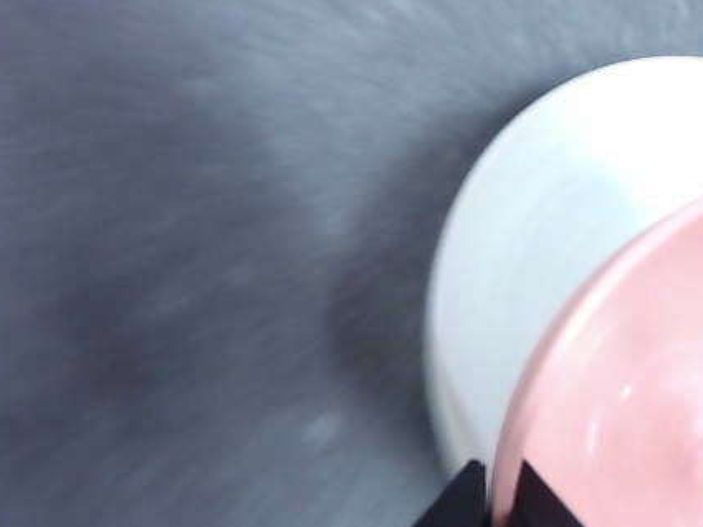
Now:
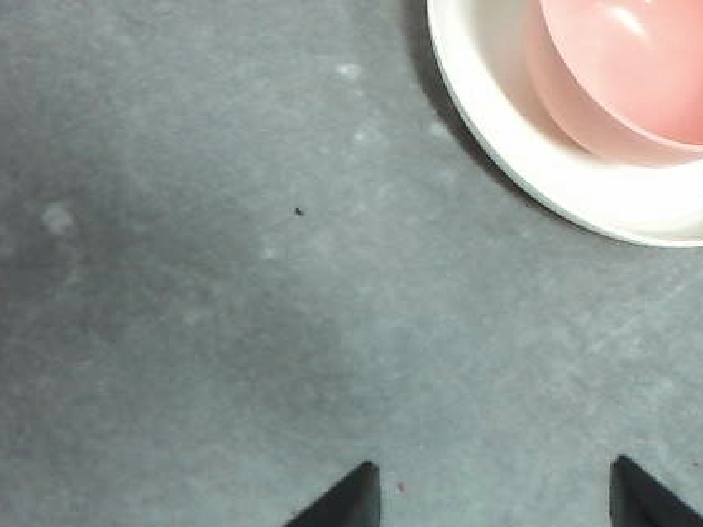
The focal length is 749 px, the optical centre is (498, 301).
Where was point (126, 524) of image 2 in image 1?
out of view
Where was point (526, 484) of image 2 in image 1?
out of view
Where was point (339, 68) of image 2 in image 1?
[298, 431]
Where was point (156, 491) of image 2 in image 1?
out of view
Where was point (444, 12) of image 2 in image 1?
[449, 340]
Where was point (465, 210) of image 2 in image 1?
out of view
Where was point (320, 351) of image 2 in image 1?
out of view
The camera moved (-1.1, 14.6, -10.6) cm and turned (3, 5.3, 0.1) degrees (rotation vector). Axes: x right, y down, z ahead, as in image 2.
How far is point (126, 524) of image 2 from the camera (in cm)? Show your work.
Match in image 1: out of view, so can't triangulate
Depth by eye ≈ 23.5 cm
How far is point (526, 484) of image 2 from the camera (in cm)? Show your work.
Match in image 1: out of view, so can't triangulate
Depth by eye ≈ 28.8 cm
